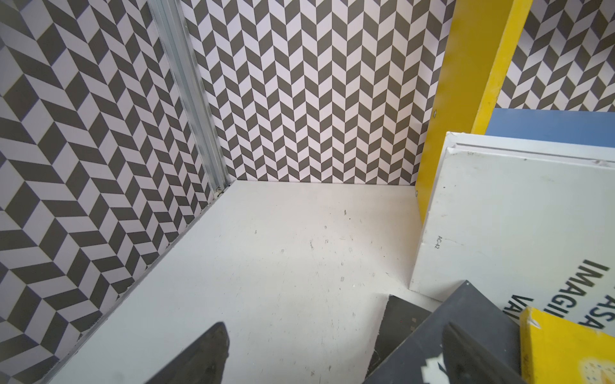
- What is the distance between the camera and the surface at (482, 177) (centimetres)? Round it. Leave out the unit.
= 17
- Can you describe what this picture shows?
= A mostly empty white shelf with patterned walls and a yellow upright panel has several book-like items gathered on the right side.
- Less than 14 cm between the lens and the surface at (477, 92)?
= No
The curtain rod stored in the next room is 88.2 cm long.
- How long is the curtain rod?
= 88.2 cm
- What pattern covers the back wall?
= A dark and white zigzag pattern
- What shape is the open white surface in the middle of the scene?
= It is a flat, four-sided surface.
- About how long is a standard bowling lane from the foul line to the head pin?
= It is about 18.3 metres, or 60 feet, long.
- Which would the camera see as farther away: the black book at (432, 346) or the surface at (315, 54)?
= surface at (315, 54)
